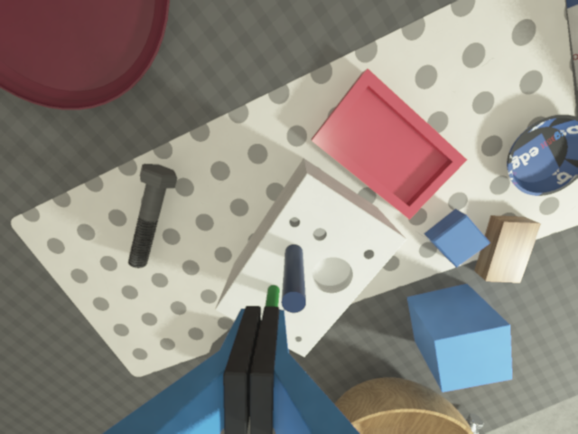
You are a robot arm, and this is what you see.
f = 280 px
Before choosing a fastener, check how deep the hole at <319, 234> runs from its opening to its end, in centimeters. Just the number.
0.7

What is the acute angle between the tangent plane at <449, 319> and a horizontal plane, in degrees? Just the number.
90

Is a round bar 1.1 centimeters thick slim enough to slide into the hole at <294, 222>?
nope

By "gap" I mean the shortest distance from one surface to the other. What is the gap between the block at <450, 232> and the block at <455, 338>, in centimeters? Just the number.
3.2

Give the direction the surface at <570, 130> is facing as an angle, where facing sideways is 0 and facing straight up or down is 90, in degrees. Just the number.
34

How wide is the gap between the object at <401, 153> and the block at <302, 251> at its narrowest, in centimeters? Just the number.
0.9

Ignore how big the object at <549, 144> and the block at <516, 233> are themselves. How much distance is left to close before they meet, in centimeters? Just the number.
2.2

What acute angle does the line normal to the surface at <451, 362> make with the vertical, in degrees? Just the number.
0

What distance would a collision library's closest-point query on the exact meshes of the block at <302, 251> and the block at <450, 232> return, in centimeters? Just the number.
4.9

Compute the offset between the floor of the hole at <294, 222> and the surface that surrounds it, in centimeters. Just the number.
1.0

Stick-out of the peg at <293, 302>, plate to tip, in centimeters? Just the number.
5.2

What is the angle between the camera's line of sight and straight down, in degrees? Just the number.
19

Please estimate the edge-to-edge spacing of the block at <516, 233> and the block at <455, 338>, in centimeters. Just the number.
1.4

